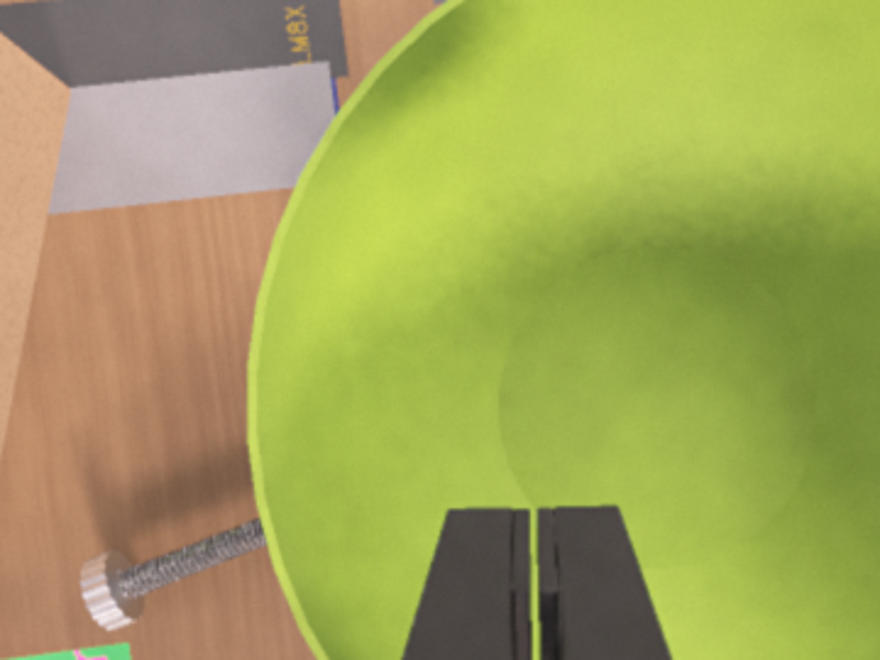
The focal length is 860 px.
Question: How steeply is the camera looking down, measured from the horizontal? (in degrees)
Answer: 84

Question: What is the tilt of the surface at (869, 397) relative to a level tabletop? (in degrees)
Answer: 37

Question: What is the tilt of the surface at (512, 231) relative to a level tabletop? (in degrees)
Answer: 43

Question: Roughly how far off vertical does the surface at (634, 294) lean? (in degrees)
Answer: 90

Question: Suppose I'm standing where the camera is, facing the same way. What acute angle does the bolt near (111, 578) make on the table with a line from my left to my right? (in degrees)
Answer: 21

